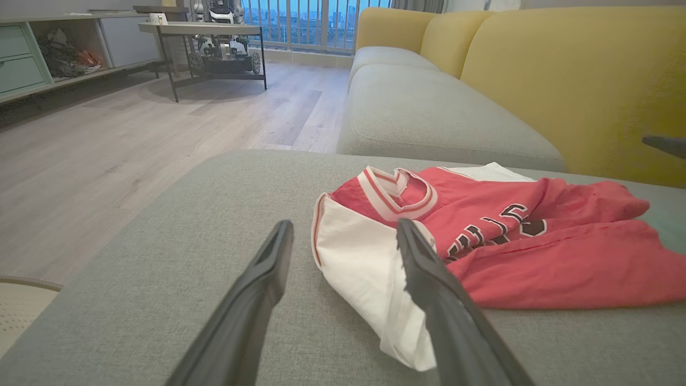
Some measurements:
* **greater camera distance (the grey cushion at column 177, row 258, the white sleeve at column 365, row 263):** the grey cushion
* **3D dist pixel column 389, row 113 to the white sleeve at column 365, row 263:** 60.9 cm
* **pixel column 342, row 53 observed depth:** 318.8 cm
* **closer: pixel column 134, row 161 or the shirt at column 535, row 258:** the shirt at column 535, row 258
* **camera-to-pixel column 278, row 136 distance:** 136.0 cm
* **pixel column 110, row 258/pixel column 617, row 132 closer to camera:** pixel column 110, row 258
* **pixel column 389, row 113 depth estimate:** 73.6 cm
